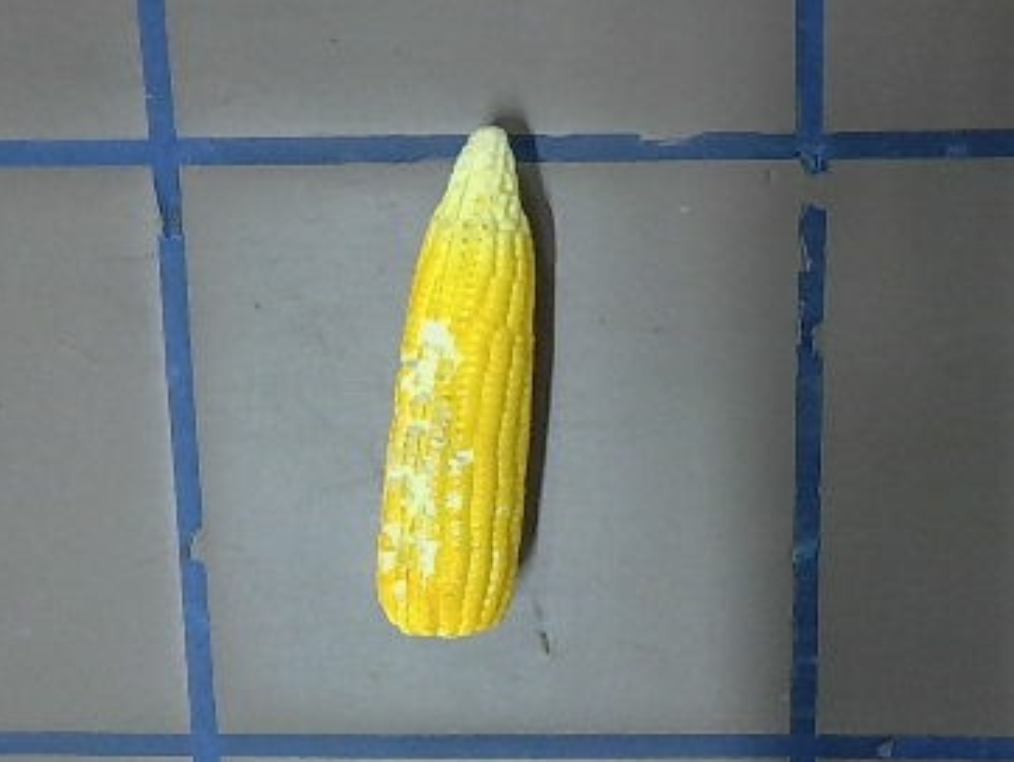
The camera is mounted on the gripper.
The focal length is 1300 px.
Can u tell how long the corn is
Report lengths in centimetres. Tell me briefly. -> Somewhere around 18.4 cm.
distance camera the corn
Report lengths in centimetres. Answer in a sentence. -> I'd say 46.0 cm.
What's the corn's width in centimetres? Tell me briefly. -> Looks like 4.7 cm.
